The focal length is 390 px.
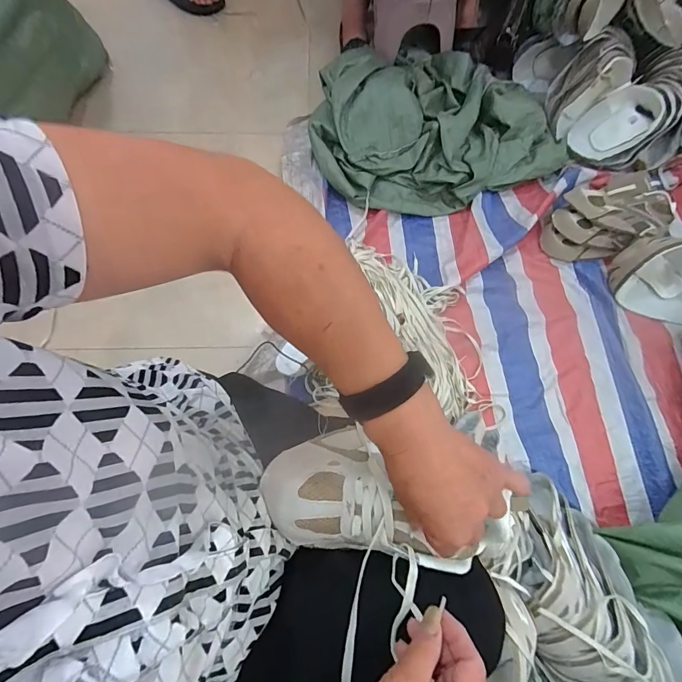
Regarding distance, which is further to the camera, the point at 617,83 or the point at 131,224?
the point at 617,83

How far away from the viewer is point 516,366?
2.740 feet

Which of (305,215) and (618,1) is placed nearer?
(305,215)

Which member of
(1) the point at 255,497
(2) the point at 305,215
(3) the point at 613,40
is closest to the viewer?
(2) the point at 305,215

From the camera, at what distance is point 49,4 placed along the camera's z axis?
802 millimetres

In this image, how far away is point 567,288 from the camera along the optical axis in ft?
2.97

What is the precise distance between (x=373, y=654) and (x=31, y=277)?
1.288 feet

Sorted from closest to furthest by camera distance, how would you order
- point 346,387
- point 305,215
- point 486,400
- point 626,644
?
point 305,215, point 346,387, point 626,644, point 486,400

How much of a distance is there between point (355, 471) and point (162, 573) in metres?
0.20

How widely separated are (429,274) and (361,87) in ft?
1.60

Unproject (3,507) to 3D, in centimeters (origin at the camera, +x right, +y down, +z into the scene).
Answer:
(-13.6, 6.7, 16.5)

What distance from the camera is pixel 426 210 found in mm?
966

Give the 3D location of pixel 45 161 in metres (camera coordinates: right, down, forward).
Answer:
(-0.122, -0.075, 0.164)

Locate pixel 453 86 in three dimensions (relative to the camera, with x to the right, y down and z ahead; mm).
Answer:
(316, -711, 1054)

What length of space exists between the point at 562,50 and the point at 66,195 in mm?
1357

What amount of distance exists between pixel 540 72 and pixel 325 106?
0.67 m

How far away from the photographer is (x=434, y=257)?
3.056ft

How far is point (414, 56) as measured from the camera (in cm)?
107.3

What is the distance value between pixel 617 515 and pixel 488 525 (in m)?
0.55

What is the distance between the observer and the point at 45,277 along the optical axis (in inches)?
6.99

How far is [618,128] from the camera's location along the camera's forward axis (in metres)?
0.98

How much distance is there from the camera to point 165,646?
0.719 ft

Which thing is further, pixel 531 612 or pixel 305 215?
pixel 531 612
